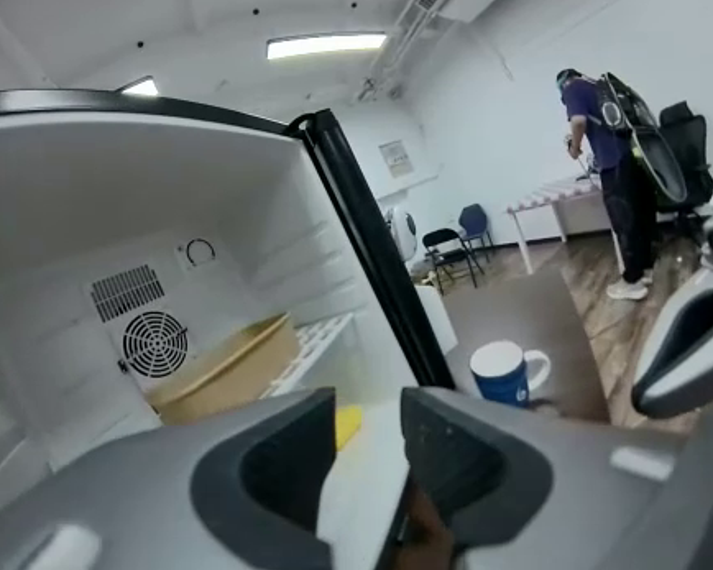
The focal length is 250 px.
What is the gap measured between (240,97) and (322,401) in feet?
12.084

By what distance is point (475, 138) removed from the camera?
10.043ft

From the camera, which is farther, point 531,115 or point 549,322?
point 531,115

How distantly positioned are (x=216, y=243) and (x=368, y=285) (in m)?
0.266

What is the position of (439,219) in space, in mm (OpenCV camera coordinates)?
(1457, -1146, 4112)

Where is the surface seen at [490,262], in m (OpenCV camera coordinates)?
(1.956, -0.318, 3.341)

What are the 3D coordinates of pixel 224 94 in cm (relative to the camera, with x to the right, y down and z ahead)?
(-160.8, -225.8, 228.6)

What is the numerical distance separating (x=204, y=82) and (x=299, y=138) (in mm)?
3059

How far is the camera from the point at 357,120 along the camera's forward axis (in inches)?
138.97

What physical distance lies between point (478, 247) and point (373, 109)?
2949 millimetres

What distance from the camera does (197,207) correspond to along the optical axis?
306mm

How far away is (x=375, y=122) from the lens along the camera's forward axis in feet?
11.917

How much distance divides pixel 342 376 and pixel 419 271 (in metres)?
3.541

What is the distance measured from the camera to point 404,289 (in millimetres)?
334

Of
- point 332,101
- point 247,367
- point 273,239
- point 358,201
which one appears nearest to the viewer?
point 247,367

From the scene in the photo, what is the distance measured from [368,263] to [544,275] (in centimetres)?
61.1

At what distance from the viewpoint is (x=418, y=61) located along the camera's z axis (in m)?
3.001

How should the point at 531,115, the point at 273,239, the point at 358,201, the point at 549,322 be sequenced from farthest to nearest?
the point at 531,115
the point at 549,322
the point at 273,239
the point at 358,201

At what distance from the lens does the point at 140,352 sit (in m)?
0.245

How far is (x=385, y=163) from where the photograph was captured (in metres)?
3.722

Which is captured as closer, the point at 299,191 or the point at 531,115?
the point at 299,191

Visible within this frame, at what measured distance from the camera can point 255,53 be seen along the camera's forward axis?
6.294 ft

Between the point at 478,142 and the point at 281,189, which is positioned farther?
the point at 478,142
